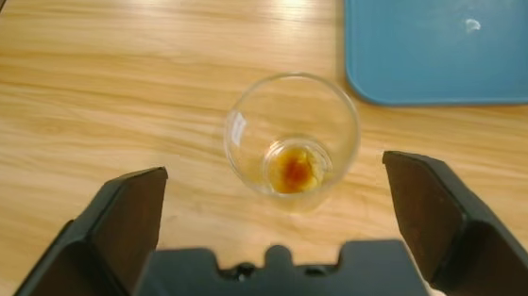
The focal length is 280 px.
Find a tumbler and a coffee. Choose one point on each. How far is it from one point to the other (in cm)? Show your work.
Tumbler: at (293, 141), depth ≈ 23.7 cm
Coffee: at (295, 166), depth ≈ 23.2 cm
Offset in the image plane ≈ 2.1 cm
Depth offset = 23.7 - 23.2 = 0.5 cm
Total distance = sqrt(offset in the image plane^2 + depth offset^2) = sqrt(2.1^2 + 0.5^2) = 2.2 cm
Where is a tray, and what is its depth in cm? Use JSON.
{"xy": [449, 24], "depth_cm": 23.8}
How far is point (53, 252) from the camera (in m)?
0.067
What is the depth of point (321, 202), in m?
0.224
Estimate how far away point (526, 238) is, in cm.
19.7
